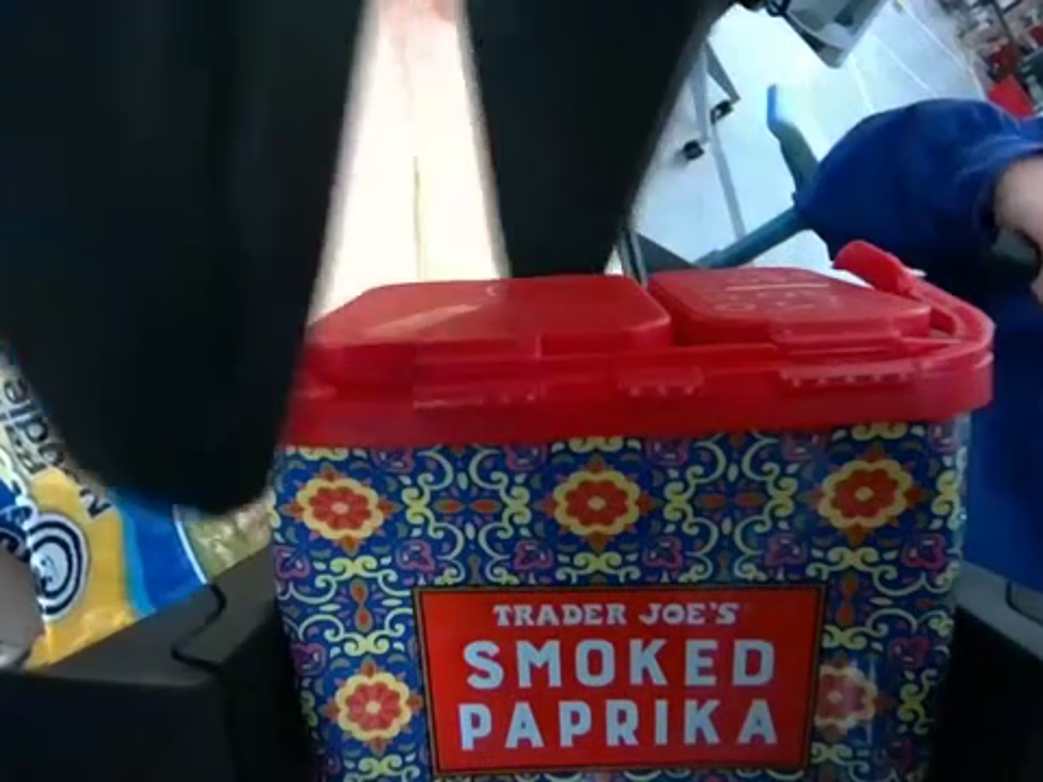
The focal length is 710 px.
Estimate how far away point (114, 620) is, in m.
0.172
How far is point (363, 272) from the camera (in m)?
0.293
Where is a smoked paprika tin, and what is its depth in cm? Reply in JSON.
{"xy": [620, 478], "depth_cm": 5.7}
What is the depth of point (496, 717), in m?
0.065
